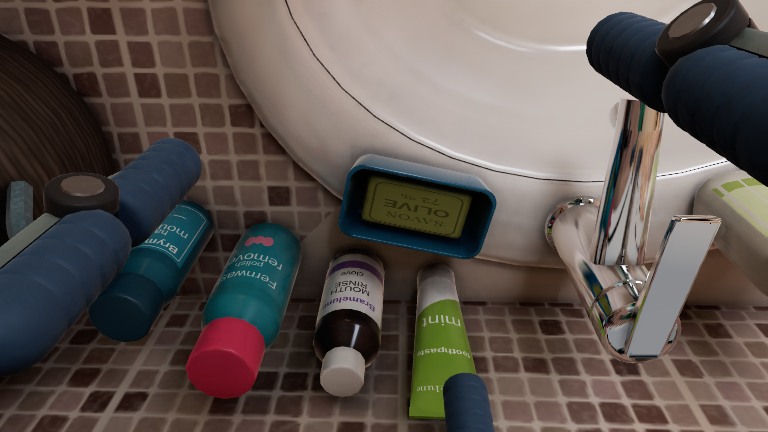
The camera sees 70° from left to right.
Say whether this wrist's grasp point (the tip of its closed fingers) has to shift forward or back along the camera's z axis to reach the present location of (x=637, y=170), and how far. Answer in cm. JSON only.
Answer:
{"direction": "forward", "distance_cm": 14.7}

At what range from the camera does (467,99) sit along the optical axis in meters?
0.450

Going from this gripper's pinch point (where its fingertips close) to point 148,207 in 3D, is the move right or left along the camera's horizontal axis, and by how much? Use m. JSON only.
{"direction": "left", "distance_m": 0.064}

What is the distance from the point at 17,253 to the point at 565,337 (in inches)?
16.06

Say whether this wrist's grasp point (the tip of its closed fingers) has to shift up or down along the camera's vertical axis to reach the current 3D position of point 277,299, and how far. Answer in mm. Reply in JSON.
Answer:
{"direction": "down", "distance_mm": 58}

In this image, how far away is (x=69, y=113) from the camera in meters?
0.372

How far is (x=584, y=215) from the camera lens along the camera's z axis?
15.45 inches

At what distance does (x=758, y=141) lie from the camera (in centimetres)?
7.3

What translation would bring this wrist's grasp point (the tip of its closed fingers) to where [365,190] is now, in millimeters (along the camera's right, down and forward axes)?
(-23, -19, 237)

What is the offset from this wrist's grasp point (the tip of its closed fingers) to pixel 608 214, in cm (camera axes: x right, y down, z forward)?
(12.6, -0.1, 16.4)

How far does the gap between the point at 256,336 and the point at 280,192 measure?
5.10 inches

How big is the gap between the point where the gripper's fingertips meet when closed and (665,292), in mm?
179

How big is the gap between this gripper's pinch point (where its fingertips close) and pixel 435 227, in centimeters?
23.1

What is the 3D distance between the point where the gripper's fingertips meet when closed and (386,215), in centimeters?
22.6

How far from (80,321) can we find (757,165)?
0.498 metres

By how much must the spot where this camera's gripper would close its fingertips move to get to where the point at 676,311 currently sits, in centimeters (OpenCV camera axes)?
(14.4, 5.0, 12.0)

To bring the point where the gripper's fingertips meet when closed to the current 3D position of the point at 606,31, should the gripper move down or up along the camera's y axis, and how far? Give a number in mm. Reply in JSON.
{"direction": "up", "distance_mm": 44}

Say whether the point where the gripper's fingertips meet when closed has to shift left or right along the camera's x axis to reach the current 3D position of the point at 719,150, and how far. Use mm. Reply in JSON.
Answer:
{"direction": "right", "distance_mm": 43}

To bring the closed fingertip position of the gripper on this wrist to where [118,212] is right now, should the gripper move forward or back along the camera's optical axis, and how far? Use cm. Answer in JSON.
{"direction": "back", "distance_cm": 4.2}

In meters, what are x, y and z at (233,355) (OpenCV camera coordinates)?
(-0.090, 0.083, 0.326)
